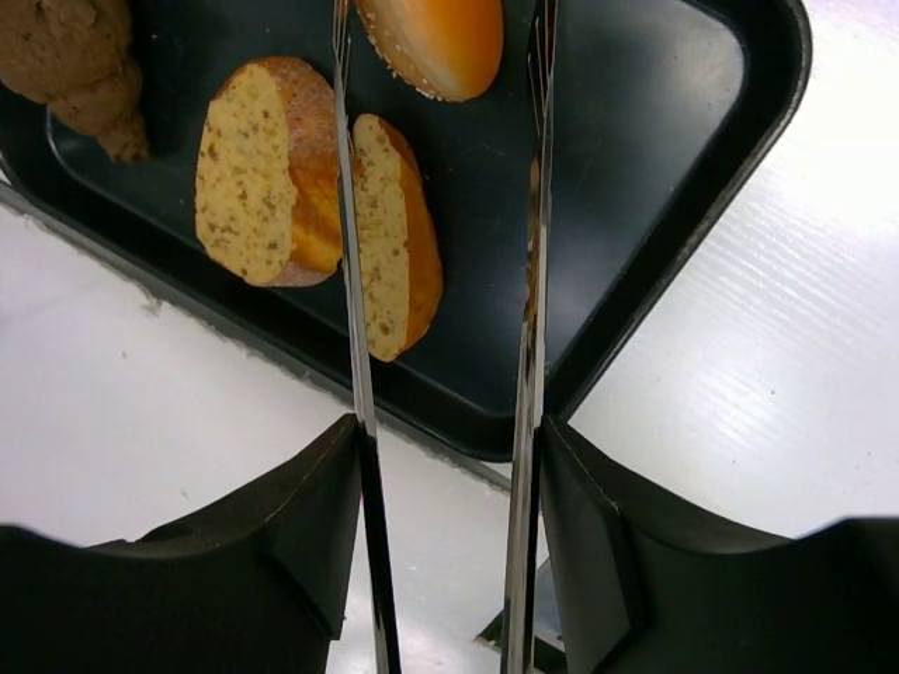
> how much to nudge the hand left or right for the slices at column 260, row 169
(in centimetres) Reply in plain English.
It's 8.7 cm left.
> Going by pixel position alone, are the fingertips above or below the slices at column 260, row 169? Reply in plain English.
In the image, the fingertips are below the slices at column 260, row 169.
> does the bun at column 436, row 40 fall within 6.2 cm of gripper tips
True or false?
false
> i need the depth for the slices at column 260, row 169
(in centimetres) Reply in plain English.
It's 25.1 cm away.
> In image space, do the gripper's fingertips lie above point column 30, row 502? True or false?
True.
